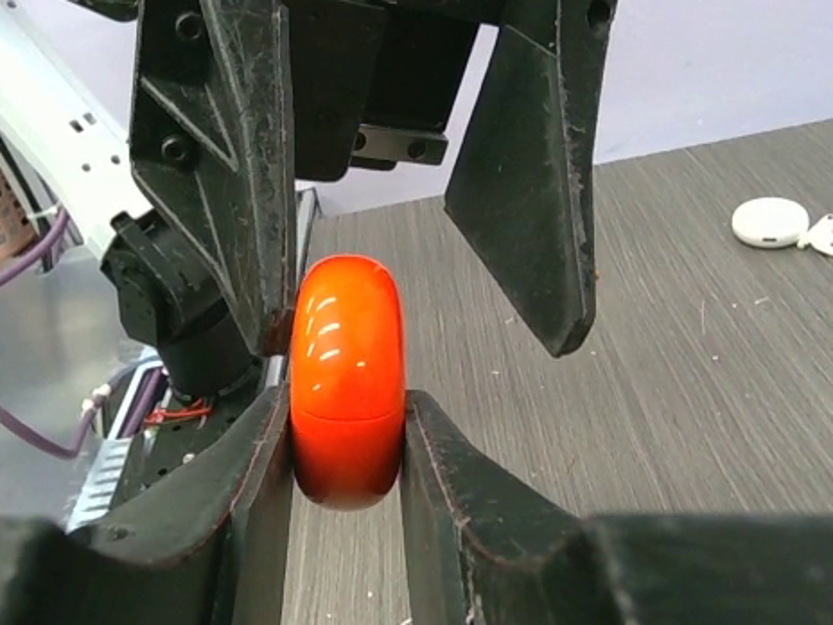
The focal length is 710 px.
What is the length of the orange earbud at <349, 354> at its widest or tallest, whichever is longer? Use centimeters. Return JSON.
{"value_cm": 4.6}
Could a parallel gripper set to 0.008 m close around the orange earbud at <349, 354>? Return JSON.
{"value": false}
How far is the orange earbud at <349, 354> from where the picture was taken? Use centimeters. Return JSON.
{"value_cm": 11.8}
